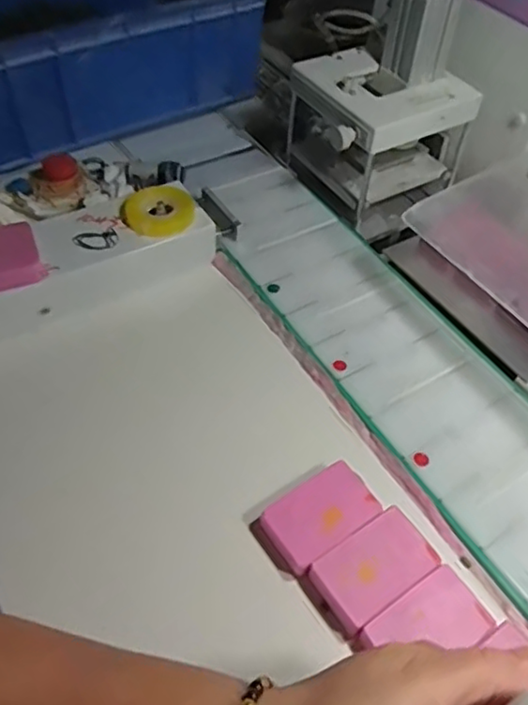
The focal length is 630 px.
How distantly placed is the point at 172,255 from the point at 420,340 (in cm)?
21.6

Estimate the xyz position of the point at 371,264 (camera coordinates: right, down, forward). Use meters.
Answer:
(0.098, -0.080, 0.570)

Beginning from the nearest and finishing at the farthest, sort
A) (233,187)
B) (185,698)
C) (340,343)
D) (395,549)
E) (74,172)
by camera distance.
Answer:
1. (185,698)
2. (395,549)
3. (340,343)
4. (74,172)
5. (233,187)

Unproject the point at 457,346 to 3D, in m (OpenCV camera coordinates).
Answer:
(0.158, -0.005, 0.513)

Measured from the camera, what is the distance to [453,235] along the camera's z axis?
1.517ft

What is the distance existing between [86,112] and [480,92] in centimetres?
38.4

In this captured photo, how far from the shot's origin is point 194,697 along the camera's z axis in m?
0.27

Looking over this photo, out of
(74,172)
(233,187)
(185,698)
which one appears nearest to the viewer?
(185,698)

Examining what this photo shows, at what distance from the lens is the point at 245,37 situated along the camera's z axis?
2.215 feet

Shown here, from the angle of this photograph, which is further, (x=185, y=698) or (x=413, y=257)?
(x=413, y=257)

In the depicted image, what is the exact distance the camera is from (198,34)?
0.64 metres

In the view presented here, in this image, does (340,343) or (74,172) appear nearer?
(340,343)

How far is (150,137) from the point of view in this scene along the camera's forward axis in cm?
69.8

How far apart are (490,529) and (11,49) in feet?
1.79

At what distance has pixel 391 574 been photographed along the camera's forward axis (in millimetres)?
378

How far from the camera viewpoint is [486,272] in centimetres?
43.3

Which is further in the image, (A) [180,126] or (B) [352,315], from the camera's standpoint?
(A) [180,126]

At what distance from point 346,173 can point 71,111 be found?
27.8cm

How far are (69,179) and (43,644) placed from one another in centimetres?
39.2

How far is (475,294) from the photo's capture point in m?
0.56

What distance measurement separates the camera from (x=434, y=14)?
52.8 centimetres

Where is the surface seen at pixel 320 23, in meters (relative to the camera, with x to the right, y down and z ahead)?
(0.059, -0.343, 0.644)

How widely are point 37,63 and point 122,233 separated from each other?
19.6cm
